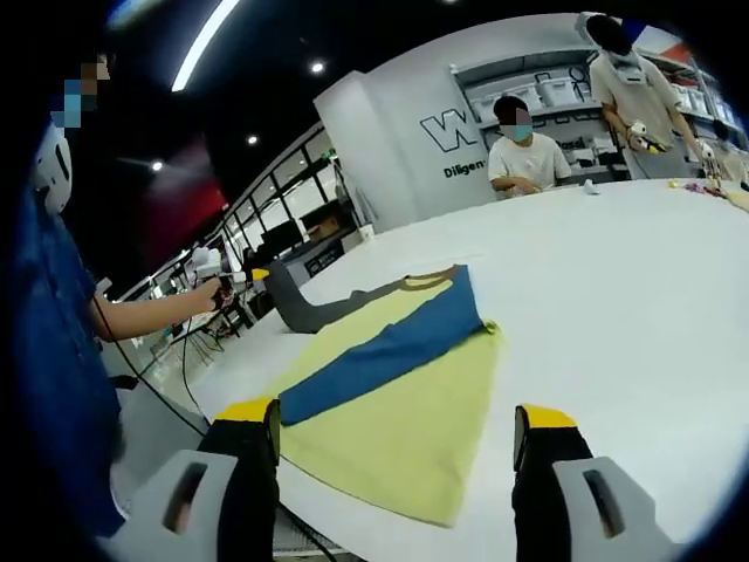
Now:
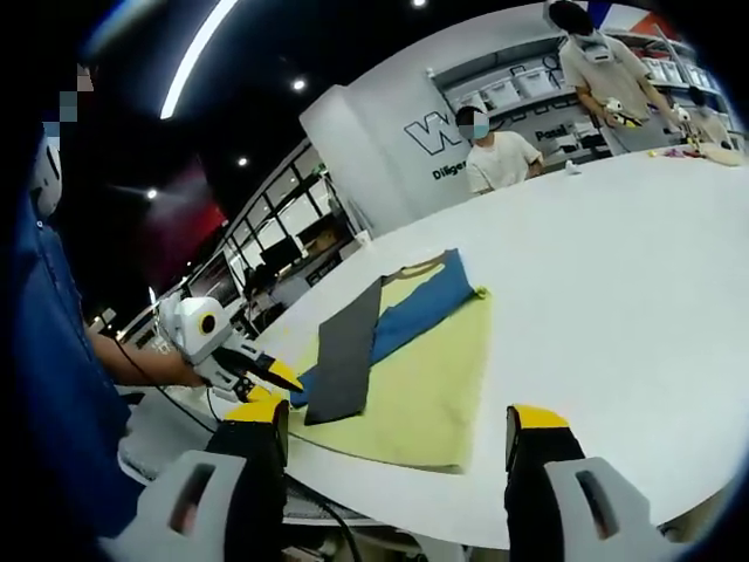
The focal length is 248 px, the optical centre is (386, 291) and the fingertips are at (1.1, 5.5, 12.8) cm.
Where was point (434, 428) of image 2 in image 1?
[427, 477]
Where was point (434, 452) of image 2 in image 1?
[425, 504]
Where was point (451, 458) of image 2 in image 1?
[441, 515]
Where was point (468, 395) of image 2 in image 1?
[464, 449]
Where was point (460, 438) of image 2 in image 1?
[452, 494]
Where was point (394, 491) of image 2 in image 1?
[384, 532]
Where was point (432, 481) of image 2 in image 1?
[421, 532]
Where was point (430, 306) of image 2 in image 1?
[433, 331]
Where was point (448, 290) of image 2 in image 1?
[454, 316]
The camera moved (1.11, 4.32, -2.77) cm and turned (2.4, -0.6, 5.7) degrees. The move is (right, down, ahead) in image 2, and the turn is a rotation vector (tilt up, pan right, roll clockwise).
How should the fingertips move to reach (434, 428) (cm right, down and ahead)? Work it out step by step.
Match in image 1: (427, 477)
Lens distortion: too large to triangulate
Estimated depth ≈ 18.1 cm
Right of the camera ≈ 4.0 cm
Down from the camera ≈ 11.4 cm
From the fingertips = (right, down, depth) − fingertips = (4.0, 11.4, 18.1) − (1.1, 5.5, 12.8) = (2.9, 5.9, 5.3) cm
Between the fingers? no
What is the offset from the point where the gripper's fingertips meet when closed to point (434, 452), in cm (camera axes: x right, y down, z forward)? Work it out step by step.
Match in image 1: (425, 504)
Lens distortion: too large to triangulate
Estimated depth ≈ 15.9 cm
Right of the camera ≈ 3.7 cm
Down from the camera ≈ 12.4 cm
From the fingertips = (right, down, depth) − fingertips = (3.7, 12.4, 15.9) − (1.1, 5.5, 12.8) = (2.6, 6.9, 3.1) cm
Between the fingers? no
